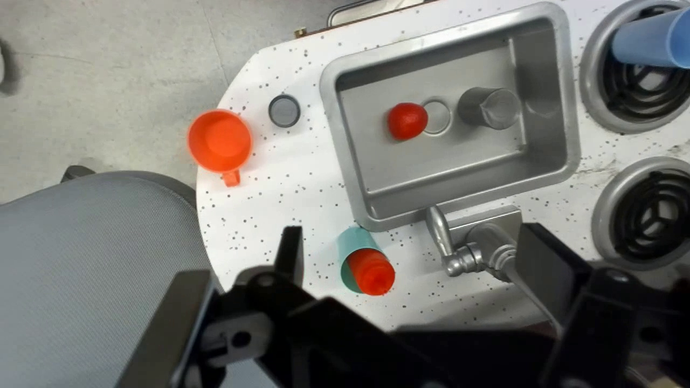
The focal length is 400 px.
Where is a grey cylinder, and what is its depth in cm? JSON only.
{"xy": [283, 111], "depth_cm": 33.7}
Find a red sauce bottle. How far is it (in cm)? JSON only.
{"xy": [372, 272], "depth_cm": 34.1}
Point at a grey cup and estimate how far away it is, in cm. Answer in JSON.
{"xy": [488, 107], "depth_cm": 40.5}
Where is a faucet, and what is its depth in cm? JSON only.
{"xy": [485, 242], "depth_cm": 38.7}
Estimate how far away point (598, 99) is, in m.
0.39
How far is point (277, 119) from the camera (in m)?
0.34
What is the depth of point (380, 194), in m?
0.47
